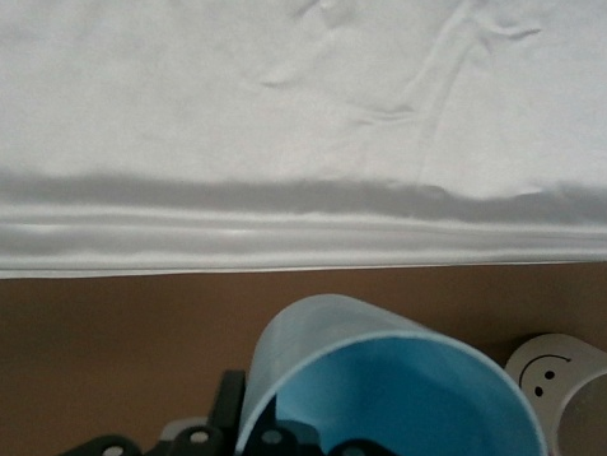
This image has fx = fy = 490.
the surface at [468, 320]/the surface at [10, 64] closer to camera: surface at [10, 64]
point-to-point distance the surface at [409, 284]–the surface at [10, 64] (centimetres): 35.9
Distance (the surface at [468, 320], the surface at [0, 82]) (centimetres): 42.0
